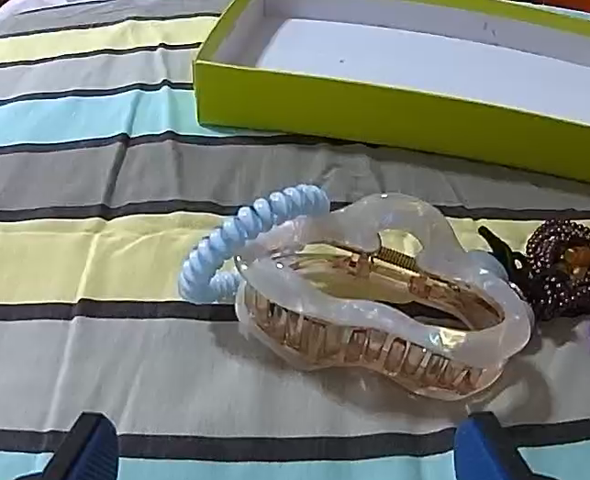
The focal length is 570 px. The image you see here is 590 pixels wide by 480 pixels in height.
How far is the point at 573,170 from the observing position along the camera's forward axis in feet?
0.819

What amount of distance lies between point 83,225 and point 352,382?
0.127m

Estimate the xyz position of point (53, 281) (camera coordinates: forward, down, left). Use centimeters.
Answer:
(20.0, 1.5, 9.1)

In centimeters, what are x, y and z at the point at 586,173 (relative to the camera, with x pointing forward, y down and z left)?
(24.9, -3.4, -14.3)

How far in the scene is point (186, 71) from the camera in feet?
1.033

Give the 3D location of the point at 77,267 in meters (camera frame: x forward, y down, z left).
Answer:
(0.205, 0.010, 0.083)

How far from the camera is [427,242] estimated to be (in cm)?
17.3

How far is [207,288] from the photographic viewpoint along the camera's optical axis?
0.179 metres

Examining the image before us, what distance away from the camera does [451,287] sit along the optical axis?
173 millimetres

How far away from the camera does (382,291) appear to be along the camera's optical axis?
19.2 centimetres

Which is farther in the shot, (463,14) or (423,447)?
(463,14)

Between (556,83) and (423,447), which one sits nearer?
(423,447)

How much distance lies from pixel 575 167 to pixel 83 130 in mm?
245

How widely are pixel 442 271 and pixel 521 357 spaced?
4.6 centimetres

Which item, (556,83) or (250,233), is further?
(556,83)

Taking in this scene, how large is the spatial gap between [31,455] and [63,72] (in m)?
0.249

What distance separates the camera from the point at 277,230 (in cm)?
16.7

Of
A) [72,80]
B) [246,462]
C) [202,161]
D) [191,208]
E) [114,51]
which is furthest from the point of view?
[114,51]

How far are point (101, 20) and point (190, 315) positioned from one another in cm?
28.3

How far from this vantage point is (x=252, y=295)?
167 mm

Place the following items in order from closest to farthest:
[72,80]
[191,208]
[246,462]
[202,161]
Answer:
[246,462], [191,208], [202,161], [72,80]

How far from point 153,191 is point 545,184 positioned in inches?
7.12

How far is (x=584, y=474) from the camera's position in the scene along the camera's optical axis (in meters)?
0.150
